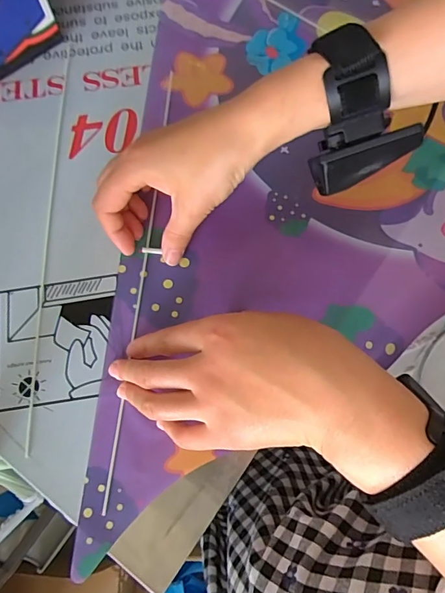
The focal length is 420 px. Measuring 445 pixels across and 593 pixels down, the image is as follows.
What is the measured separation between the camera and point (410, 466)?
0.623 feet

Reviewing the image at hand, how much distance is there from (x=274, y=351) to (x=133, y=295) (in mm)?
138

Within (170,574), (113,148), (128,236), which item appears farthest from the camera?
(113,148)

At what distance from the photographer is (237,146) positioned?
10.22 inches

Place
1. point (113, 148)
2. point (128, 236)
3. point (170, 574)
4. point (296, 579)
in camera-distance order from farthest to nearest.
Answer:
point (113, 148) > point (128, 236) > point (170, 574) > point (296, 579)

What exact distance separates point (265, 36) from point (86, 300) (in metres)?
0.301

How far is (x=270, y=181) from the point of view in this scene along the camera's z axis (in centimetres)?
35.2

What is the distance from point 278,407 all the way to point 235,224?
0.555 feet

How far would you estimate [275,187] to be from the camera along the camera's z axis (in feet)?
1.151

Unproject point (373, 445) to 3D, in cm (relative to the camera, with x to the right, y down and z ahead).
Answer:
(7.0, 6.9, 19.6)

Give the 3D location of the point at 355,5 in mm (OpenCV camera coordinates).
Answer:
(131, -287, 419)

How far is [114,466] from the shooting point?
28.2cm

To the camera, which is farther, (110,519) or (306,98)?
(110,519)

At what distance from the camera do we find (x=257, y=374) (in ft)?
0.743

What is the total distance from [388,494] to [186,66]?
0.378 metres

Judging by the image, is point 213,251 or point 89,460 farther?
point 213,251

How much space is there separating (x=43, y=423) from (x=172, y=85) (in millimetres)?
302

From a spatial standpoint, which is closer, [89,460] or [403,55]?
[403,55]

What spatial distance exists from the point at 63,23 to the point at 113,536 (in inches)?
17.82

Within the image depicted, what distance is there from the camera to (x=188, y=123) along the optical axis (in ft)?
0.879

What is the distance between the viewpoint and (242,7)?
413mm

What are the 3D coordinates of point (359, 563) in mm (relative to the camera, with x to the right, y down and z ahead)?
(72, 141, 225)

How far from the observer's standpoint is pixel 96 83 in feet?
1.274
